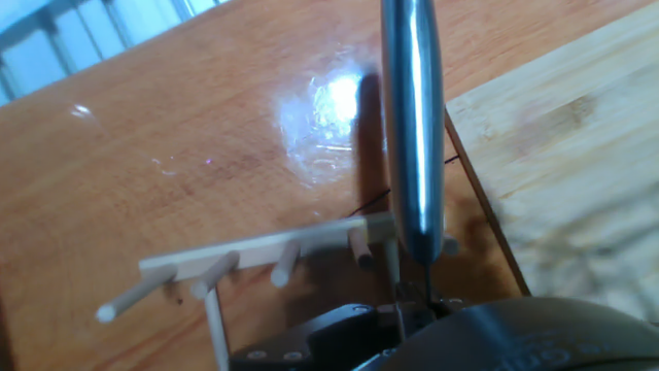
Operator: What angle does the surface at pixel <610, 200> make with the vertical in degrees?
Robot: 90
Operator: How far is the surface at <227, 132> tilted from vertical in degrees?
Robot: 90
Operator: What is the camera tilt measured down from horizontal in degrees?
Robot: 87
